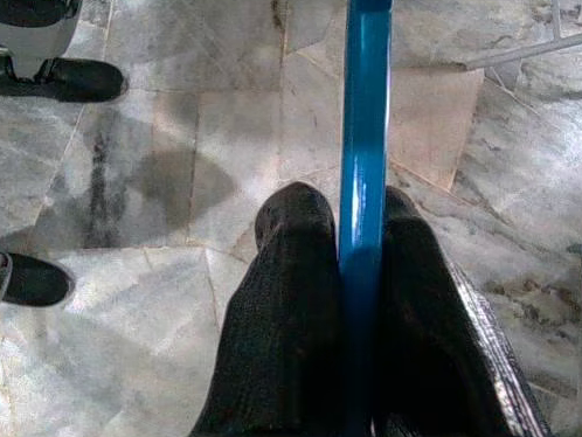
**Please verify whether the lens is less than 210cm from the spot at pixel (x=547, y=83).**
yes

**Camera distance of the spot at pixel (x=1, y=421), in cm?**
It's 66.4cm away.

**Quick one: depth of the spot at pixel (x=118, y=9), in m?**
Roughly 0.753m from the viewpoint.

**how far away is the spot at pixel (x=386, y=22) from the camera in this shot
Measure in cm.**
Roughly 6.6cm.

